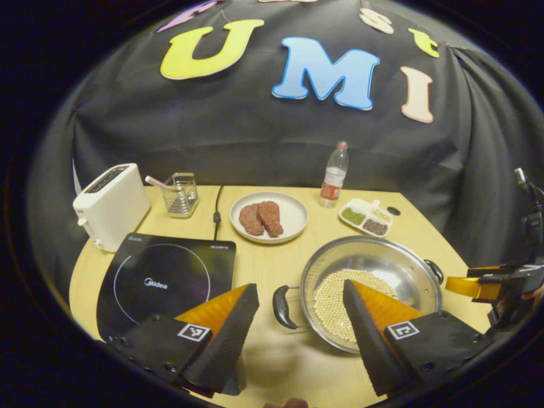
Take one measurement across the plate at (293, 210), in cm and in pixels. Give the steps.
Physical size ≈ 21.0 cm
Edge pixels: (230, 217), (308, 217)
Size in pixels = 308 - 230 = 78 px
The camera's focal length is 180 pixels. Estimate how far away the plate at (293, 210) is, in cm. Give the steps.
Depth = focal length · physical size / size in pixels = 180 · 21.0 / 78 = 48.5 cm
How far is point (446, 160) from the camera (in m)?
0.60
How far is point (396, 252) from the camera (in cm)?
32.9
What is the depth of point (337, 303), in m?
0.27
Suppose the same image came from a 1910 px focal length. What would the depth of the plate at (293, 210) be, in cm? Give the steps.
Depth = focal length · physical size / size in pixels = 1910 · 21.0 / 78 = 514.2 cm
